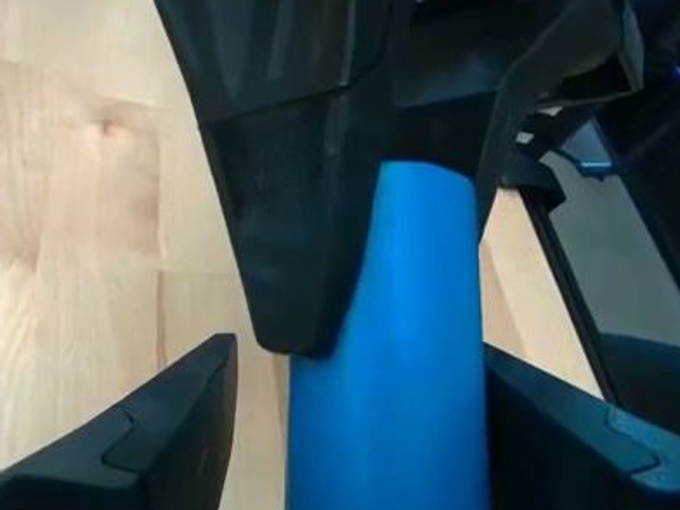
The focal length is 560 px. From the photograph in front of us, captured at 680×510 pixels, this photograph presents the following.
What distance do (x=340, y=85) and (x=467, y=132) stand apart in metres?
0.046

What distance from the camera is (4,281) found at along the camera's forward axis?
7.75 inches

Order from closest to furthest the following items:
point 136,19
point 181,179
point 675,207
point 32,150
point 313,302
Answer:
1. point 313,302
2. point 32,150
3. point 181,179
4. point 136,19
5. point 675,207

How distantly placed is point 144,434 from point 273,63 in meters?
0.052

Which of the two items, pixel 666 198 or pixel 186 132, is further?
pixel 666 198

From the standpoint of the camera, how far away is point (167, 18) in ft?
0.285

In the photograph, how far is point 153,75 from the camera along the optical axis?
11.45 inches

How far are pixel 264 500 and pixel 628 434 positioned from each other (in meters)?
0.157

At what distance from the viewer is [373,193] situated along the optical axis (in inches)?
3.17

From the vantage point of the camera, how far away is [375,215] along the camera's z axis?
0.083 meters

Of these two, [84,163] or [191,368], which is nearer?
[191,368]

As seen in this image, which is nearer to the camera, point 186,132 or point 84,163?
point 84,163

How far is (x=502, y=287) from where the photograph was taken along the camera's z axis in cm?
31.9

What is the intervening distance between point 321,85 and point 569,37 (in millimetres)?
67

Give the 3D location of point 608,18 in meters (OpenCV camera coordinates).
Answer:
(0.056, -0.050, 0.124)

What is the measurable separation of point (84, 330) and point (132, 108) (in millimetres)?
123

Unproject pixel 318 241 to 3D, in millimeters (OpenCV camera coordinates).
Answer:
(-3, -2, 77)

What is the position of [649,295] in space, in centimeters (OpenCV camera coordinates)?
(99.9, 13.4, 190.8)

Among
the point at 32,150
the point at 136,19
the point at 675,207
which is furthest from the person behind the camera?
the point at 675,207

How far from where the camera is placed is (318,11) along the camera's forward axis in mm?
75

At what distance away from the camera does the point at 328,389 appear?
80 millimetres

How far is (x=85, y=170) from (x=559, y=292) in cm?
26.7

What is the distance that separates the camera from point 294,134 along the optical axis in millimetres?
77
